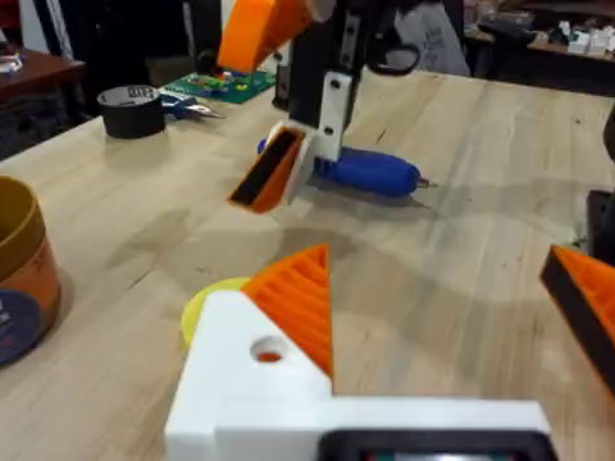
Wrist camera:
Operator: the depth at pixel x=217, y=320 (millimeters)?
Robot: 141 millimeters.
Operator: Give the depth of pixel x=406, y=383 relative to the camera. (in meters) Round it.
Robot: 0.34 meters.
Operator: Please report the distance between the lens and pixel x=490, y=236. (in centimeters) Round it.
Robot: 48 centimeters.
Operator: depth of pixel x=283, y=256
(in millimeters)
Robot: 458 millimeters.
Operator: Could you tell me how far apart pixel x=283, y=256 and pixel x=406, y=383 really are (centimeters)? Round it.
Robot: 18 centimeters.
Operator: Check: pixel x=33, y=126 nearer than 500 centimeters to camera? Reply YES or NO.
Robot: YES.
